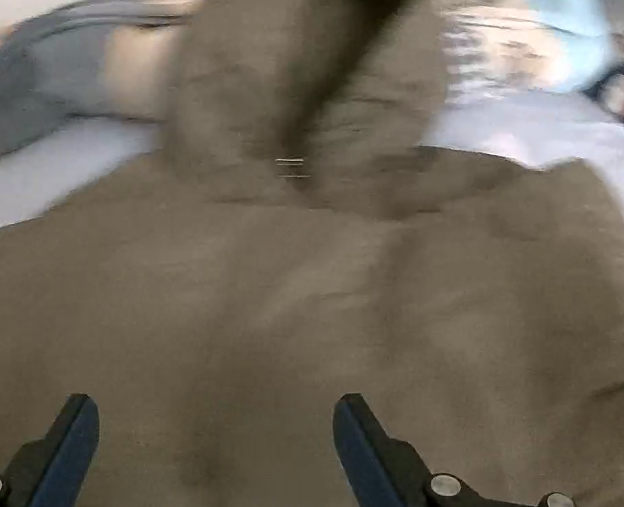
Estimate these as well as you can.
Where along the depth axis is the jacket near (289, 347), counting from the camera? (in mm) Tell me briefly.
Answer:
The camera is separated from the jacket near (289, 347) by 178 mm.
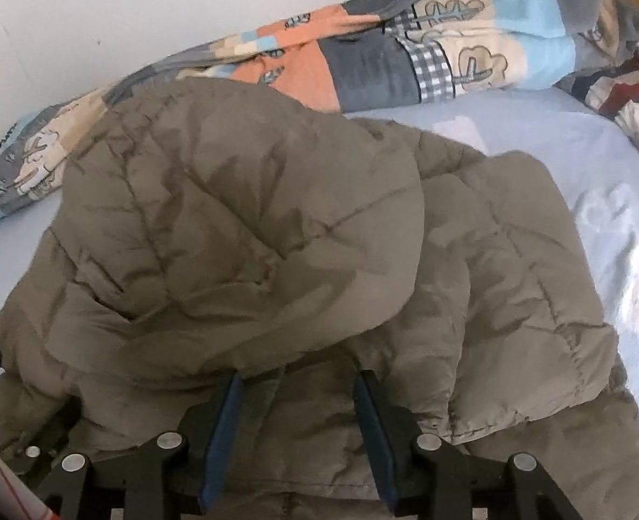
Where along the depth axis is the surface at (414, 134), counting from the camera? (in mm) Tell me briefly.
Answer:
The camera is separated from the surface at (414, 134) by 264 mm.
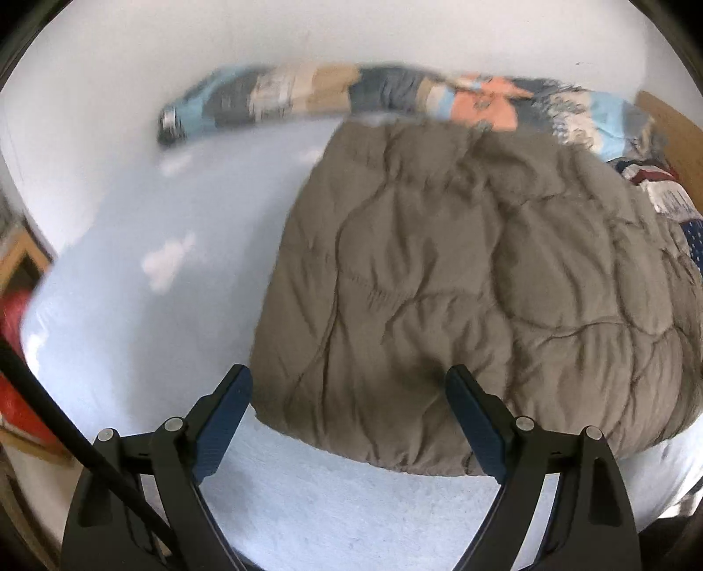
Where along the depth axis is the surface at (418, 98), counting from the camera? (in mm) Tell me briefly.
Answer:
The camera is separated from the surface at (418, 98) by 517 mm.
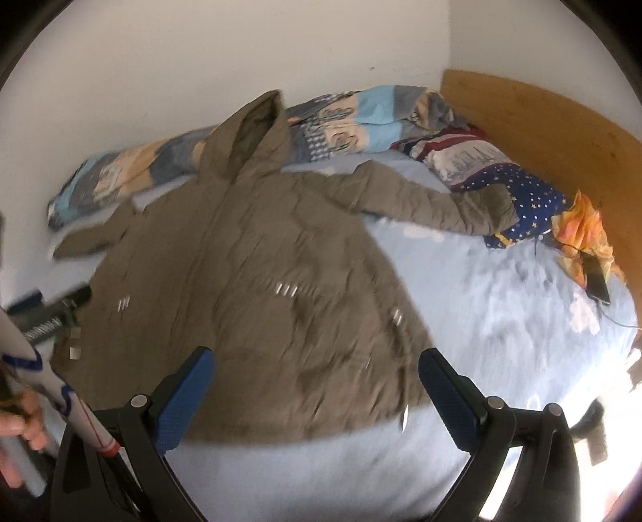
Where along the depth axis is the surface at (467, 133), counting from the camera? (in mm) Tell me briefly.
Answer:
The camera is separated from the surface at (467, 133) by 656 mm.
